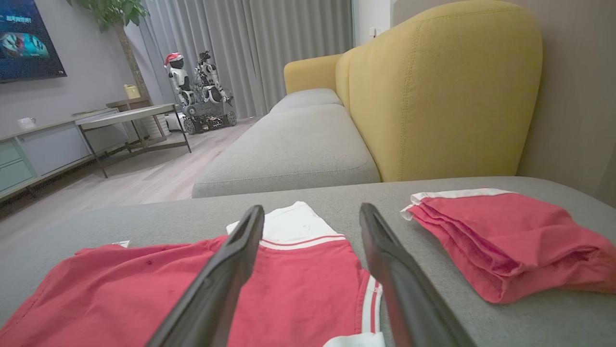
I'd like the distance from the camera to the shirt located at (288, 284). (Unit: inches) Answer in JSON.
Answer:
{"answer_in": 9.7}
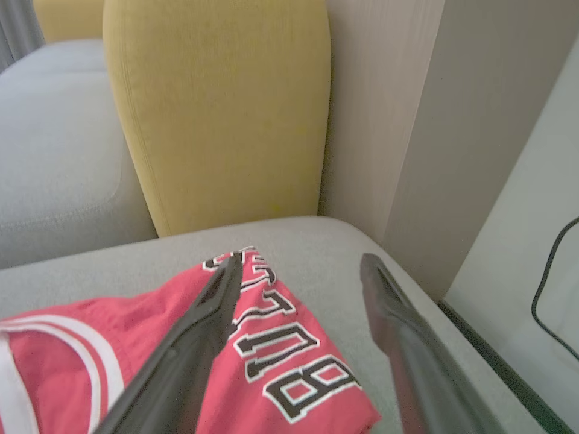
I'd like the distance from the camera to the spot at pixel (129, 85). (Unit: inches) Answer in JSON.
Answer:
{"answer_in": 14.8}
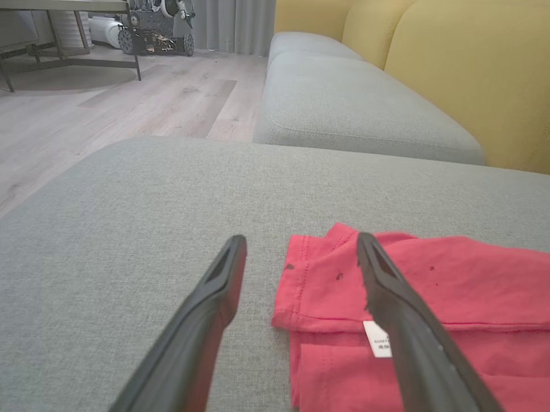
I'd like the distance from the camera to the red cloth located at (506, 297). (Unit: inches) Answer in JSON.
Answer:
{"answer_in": 7.2}
